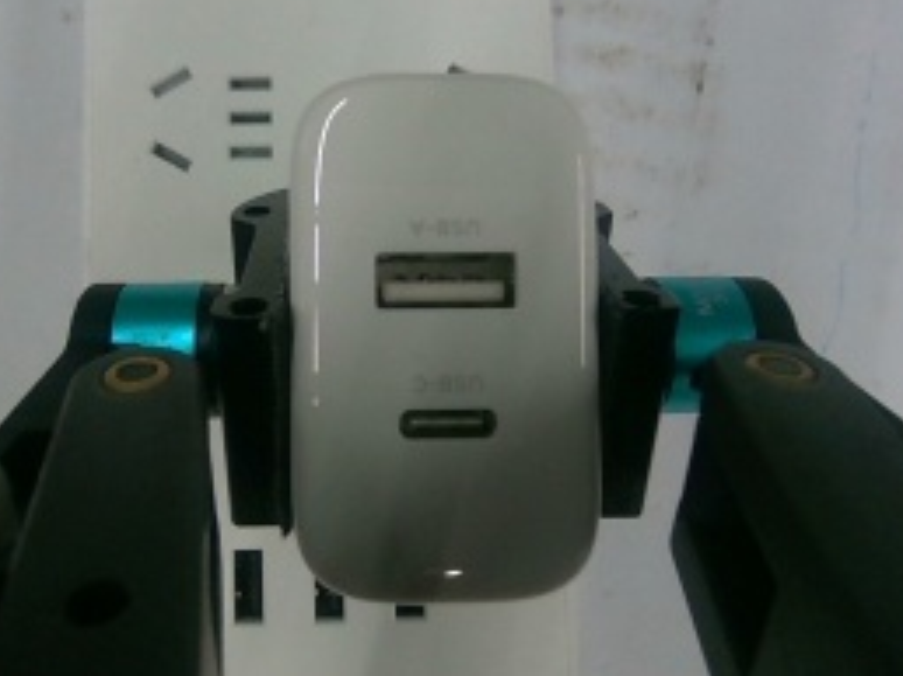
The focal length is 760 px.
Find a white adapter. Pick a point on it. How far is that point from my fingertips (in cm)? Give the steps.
Where the fingertips would meet: at (412, 352), depth ~ 11.2 cm
White adapter: at (442, 208), depth ~ 9.2 cm
Forward = object depth - fingertip depth = 9.2 - 11.2 = -2.0 cm
Right of the fingertips ~ 0.2 cm
Down from the fingertips ~ -1.9 cm
Total distance = sqrt(forward**2 + right**2 + down**2) = sqrt((-2.0)**2 + 0.2**2 + (-1.9)**2) = 2.8 cm
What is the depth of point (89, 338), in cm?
9.2
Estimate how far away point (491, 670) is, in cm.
12.9
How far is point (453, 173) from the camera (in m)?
0.093
